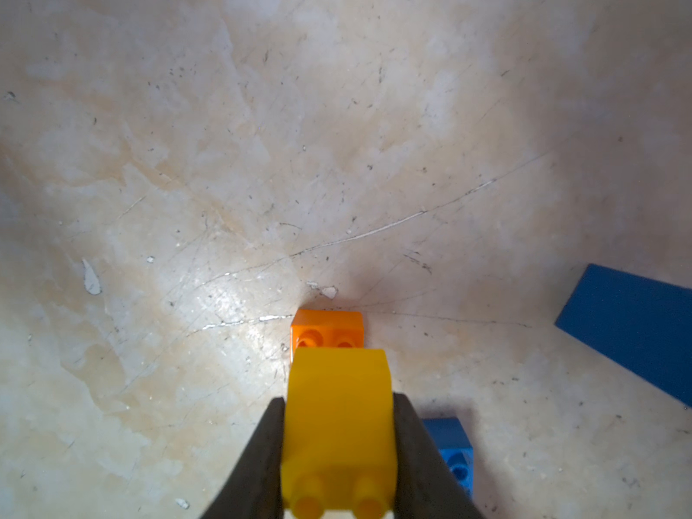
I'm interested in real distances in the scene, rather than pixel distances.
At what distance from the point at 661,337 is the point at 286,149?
0.156m

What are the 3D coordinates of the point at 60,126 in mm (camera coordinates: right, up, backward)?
(-132, 57, -128)

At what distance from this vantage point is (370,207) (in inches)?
5.32

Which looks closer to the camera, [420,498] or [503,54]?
[420,498]

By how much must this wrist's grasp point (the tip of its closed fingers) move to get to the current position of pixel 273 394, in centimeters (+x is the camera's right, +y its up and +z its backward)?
(-3.5, -1.6, -5.5)

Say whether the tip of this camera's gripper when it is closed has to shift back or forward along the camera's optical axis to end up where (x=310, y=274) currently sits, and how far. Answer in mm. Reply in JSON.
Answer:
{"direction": "forward", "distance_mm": 44}

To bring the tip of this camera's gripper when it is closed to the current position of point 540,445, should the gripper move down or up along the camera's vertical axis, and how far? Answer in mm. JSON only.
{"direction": "down", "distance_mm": 41}

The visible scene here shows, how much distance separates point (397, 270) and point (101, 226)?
5.69 inches

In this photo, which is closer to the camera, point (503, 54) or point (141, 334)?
point (503, 54)

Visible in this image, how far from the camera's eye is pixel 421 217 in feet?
0.447

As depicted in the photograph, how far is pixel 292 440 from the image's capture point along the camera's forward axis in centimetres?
7.8

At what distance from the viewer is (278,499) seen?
7.5 cm

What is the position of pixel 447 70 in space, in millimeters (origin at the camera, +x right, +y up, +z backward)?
(43, 76, -126)

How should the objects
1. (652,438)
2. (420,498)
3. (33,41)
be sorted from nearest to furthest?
(420,498) → (33,41) → (652,438)

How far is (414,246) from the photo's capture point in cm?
13.8

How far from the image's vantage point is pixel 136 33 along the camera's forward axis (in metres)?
0.122

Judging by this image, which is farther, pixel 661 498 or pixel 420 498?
pixel 661 498

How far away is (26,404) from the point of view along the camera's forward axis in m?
0.152

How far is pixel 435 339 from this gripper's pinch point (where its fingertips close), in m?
0.070

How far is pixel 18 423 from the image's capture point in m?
0.154

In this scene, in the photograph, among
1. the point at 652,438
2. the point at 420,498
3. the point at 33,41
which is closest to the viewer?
the point at 420,498

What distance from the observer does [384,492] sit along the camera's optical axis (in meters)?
0.076

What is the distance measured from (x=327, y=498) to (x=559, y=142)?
15.5 cm

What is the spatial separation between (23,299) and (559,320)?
0.267 metres

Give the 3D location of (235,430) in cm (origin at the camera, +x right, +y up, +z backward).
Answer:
(-5.9, -8.5, -15.4)

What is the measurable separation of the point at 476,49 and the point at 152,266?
17.4cm
